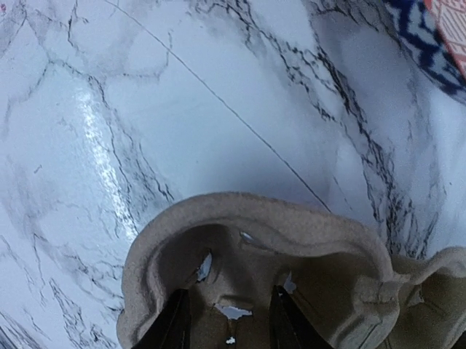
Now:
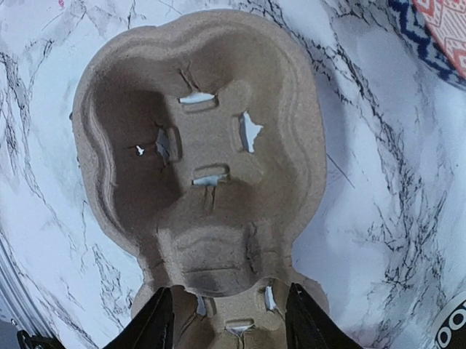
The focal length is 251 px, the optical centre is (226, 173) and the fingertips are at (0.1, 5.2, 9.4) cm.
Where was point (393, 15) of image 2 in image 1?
[390, 13]
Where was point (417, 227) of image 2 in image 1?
[405, 253]
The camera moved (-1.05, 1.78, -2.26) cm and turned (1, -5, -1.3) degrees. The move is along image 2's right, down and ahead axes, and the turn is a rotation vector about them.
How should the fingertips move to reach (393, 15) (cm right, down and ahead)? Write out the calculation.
Match in image 1: (390, 13)
Lens distortion: too large to triangulate
Depth ≈ 9.0 cm
Right of the camera ≈ 8.4 cm
Down from the camera ≈ -8.0 cm
Offset = (right, down, depth) - fingertips = (8.4, -8.0, 9.0) - (0.1, 5.2, 9.4) = (8.3, -13.2, -0.4) cm
Is that point where the fingertips would close? no
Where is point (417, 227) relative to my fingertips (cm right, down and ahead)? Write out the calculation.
Match in image 1: (405, 253)
Lens distortion: too large to triangulate
Depth ≈ 13.7 cm
Right of the camera ≈ 13.3 cm
Down from the camera ≈ 3.8 cm
Offset = (right, down, depth) - fingertips = (13.3, 3.8, 13.7) - (0.1, 5.2, 9.4) = (13.2, -1.4, 4.3) cm
Is that point where the fingertips would close? no
